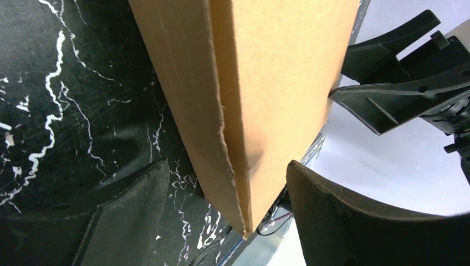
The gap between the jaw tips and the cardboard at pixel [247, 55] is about 75 mm.
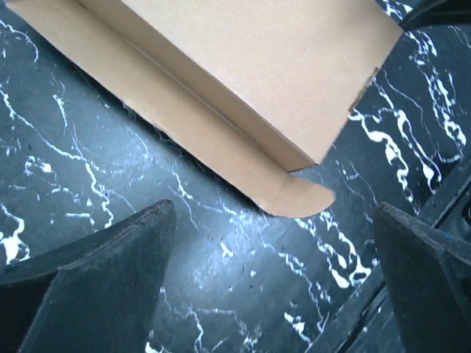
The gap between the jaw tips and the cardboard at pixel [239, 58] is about 168 mm.
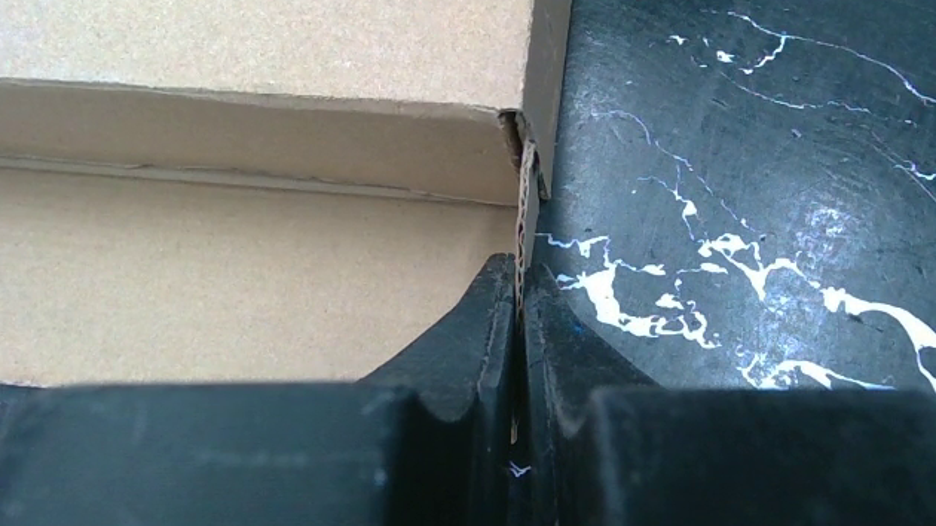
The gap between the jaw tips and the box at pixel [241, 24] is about 78 mm.
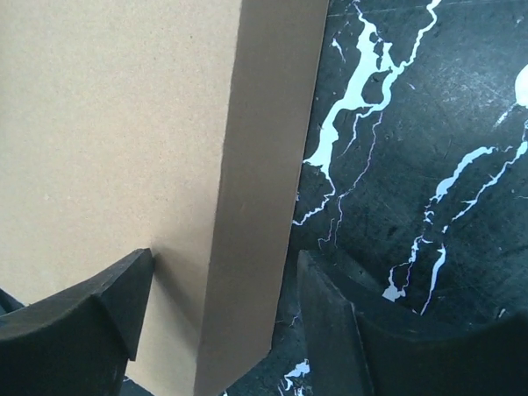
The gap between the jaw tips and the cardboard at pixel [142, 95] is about 69 mm.
